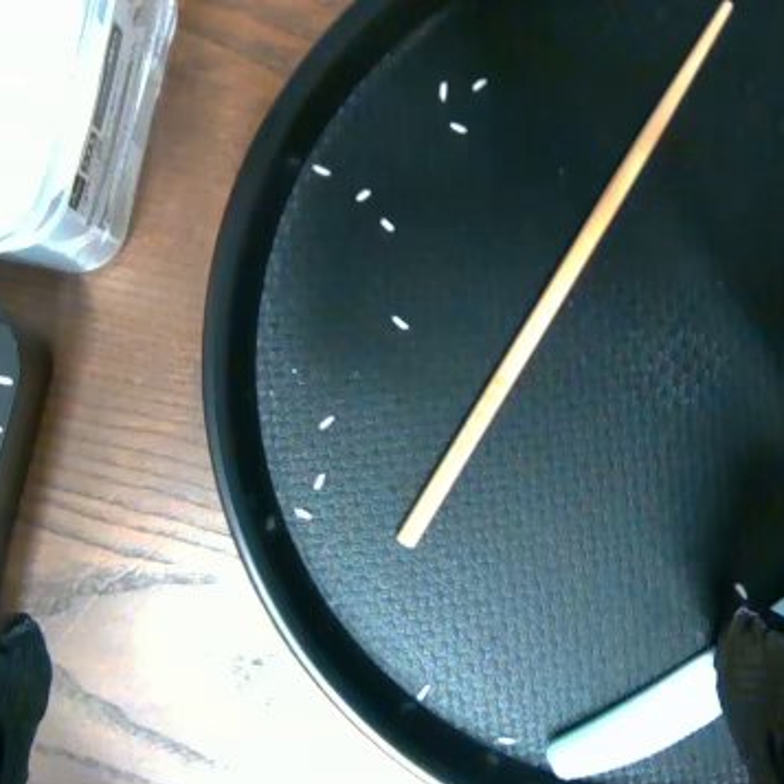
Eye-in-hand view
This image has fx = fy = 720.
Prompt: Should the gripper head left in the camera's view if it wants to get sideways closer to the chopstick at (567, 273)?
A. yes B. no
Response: B

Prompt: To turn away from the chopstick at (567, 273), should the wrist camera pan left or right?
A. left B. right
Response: A

